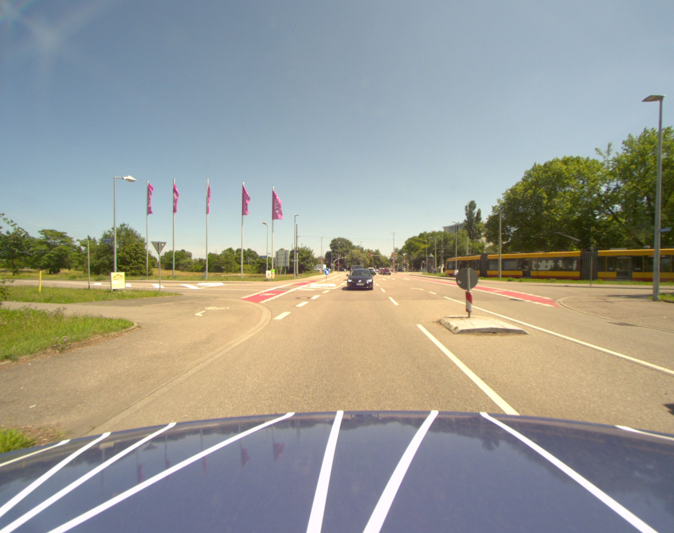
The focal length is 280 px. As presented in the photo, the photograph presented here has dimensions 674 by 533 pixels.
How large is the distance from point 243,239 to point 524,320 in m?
31.7

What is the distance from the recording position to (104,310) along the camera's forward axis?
1068 cm

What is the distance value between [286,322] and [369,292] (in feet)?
32.6

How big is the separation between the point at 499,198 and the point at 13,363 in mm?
59926

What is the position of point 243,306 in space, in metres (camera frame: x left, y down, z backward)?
(4.19, 1.78, -12.47)

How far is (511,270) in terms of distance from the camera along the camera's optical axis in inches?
1377

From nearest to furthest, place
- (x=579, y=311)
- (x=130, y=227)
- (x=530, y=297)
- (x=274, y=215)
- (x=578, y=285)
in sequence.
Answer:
(x=579, y=311) → (x=530, y=297) → (x=578, y=285) → (x=274, y=215) → (x=130, y=227)

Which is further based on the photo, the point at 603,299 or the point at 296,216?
the point at 296,216

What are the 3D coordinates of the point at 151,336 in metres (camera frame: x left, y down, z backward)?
(4.41, 1.66, -6.64)

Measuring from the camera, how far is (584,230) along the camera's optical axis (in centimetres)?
4131

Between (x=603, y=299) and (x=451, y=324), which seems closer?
(x=451, y=324)

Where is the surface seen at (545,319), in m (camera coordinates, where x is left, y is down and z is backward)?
(-6.79, 1.74, -8.99)

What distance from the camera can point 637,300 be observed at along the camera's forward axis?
43.3 feet

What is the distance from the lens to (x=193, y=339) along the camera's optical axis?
21.4 feet

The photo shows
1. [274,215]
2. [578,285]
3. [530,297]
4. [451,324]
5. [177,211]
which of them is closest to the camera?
[451,324]

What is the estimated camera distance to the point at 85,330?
245 inches

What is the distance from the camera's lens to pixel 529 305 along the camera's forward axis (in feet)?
40.4

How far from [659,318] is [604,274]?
81.1 feet

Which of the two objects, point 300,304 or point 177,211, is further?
point 177,211

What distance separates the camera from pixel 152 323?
812 cm

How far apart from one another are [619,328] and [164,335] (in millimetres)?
12456

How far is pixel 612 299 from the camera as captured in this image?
14.0 meters

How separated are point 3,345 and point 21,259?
1755 inches
